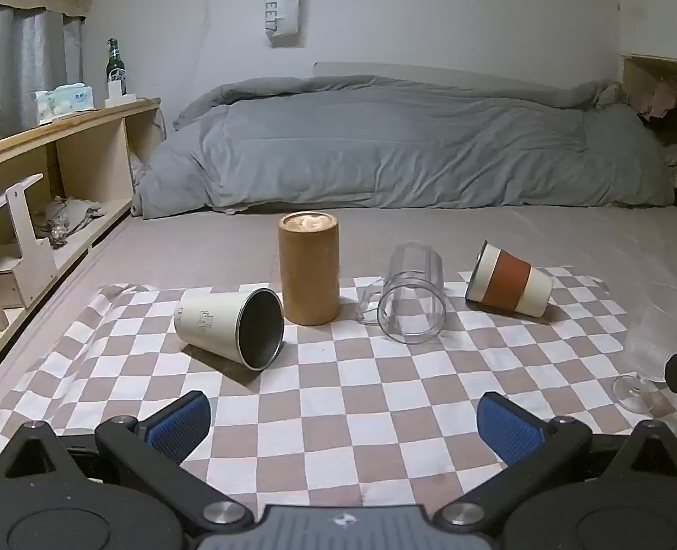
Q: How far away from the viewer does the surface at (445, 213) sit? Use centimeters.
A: 108.2 centimetres
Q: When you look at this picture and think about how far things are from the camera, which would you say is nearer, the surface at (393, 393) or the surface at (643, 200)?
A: The surface at (393, 393)
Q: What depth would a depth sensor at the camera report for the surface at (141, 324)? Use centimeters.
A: 47.4 centimetres
